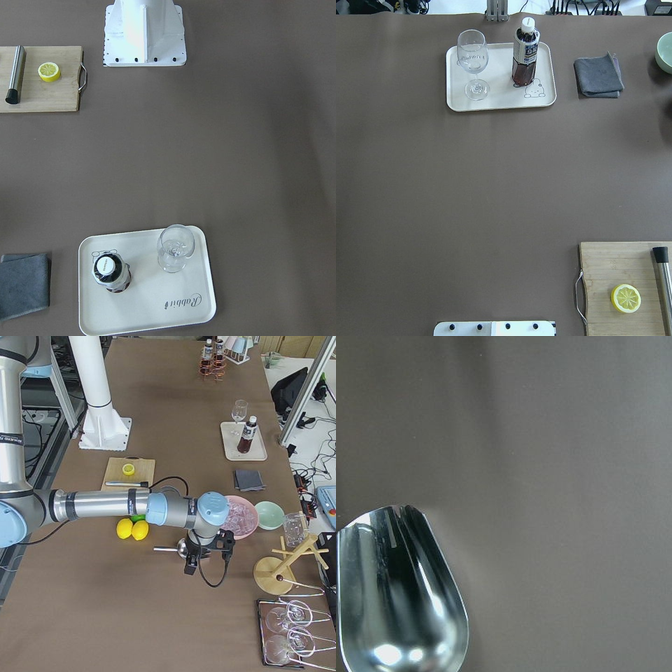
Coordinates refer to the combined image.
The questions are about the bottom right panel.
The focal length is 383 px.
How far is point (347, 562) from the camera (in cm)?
29.1
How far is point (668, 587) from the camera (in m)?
0.33
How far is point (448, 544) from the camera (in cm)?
31.8
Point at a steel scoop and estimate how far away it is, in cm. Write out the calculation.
Location: (399, 608)
Edges: (338, 623), (467, 617)
Span in the image = √((467 − 338)² + (623 − 617)²) = 129 px
Real span ≈ 9.7 cm
Distance = focal length × real span / span in the image = 383 × 9.7 / 129 = 28.8 cm
